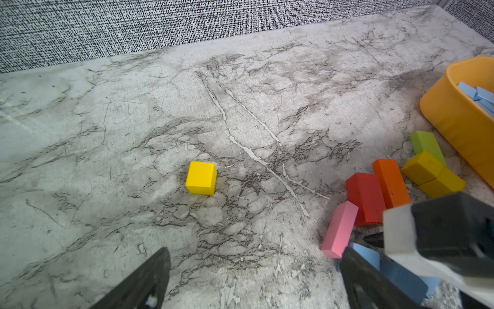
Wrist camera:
To approach the yellow cube located at 422,169 from its side facing toward the gripper, should you come in from the right or left, in the camera's view?
left

If I slice the image with a vertical cut through the gripper, which piece, right or left, would not contain the yellow cube located at 422,169?
left

Of the two upright gridlines in a rule-of-thirds overlay, which one, left or right, is more distant from the yellow bin located at 453,113?
left

Which vertical edge of the frame is the closest one to the green brick located at 424,142, right or left?
right

Turned upside down, would this picture show the small blue block located at 407,281 on the gripper's right?
no

Taking the gripper as zero, is the green brick located at 424,142's sideways error toward the camera's left or right?
right

